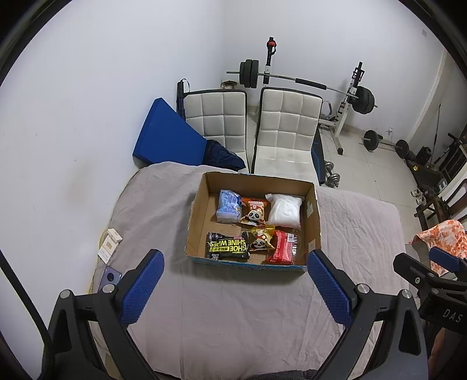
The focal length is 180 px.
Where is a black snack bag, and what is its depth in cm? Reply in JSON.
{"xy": [221, 245], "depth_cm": 49.1}
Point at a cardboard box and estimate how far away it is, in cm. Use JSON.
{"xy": [247, 185], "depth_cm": 54.9}
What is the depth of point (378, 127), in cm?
187.3
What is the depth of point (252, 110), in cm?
211.5
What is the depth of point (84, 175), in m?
0.394
